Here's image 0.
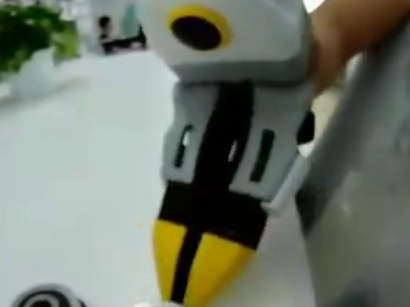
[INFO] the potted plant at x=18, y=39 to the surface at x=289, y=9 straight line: 72.5cm.
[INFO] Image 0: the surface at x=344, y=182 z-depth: 22.0cm.
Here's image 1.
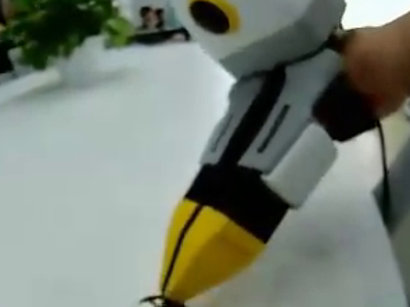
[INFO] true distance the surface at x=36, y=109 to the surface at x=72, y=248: 47.0cm.
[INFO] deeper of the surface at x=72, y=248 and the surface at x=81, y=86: The surface at x=81, y=86.
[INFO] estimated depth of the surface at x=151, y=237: 19.8cm.
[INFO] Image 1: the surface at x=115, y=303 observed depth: 14.4cm.
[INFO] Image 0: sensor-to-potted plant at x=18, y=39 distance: 59.5cm.
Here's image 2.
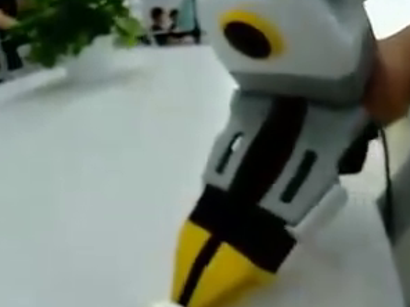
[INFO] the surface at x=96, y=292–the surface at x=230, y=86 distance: 56.7cm.
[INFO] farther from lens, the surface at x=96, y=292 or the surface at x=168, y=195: The surface at x=168, y=195.
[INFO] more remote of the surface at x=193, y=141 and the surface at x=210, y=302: The surface at x=193, y=141.
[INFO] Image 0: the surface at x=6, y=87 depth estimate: 98.8cm.
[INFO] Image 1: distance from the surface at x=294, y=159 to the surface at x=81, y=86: 70.7cm.
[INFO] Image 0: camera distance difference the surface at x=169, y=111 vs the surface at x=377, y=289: 34.4cm.
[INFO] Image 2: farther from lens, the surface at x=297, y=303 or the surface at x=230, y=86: The surface at x=230, y=86.
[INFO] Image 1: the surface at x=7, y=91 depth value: 82.3cm.
